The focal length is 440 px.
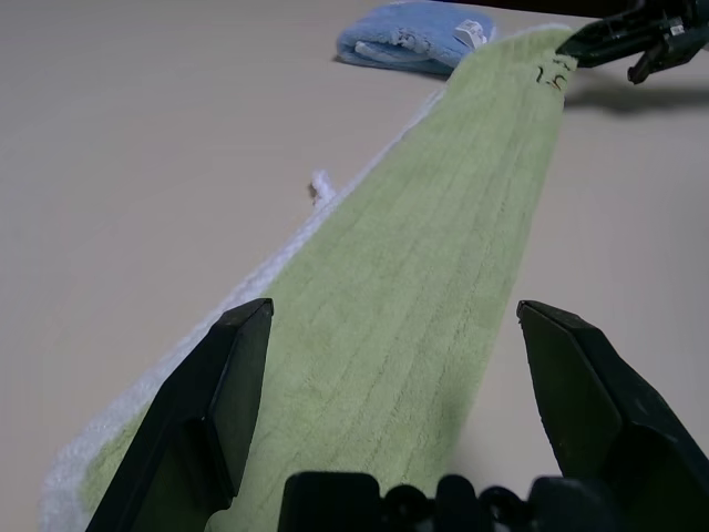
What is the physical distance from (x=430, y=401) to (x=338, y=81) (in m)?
0.30

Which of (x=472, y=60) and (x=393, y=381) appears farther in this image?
(x=472, y=60)

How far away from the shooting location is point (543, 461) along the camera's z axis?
0.16 metres

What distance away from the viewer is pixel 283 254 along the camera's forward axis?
223mm

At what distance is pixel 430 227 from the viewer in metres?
0.23

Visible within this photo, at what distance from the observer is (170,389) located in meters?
0.08

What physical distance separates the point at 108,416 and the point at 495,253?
18.9cm

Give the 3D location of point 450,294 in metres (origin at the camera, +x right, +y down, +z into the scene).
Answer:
(0.046, 0.011, 0.207)

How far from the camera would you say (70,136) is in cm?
30.5

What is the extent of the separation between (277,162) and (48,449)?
19.7cm

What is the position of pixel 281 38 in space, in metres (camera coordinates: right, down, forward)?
(-0.076, -0.246, 0.458)

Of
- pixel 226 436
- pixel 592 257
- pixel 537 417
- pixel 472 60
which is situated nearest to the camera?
pixel 226 436

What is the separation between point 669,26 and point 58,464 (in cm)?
41.6

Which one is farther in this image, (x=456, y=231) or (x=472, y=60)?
(x=472, y=60)

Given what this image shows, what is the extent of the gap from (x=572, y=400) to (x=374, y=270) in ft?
0.43

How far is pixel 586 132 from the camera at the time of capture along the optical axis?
0.33 metres

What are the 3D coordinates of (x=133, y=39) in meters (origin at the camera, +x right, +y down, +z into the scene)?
(-0.231, -0.243, 0.453)

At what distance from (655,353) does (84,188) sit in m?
0.32

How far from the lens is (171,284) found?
208 millimetres

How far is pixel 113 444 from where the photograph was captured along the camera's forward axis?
0.15m

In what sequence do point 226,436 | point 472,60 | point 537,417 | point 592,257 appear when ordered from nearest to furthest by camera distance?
point 226,436 → point 537,417 → point 592,257 → point 472,60

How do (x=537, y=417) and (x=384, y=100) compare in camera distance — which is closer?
(x=537, y=417)

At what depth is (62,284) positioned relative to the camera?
20.7cm
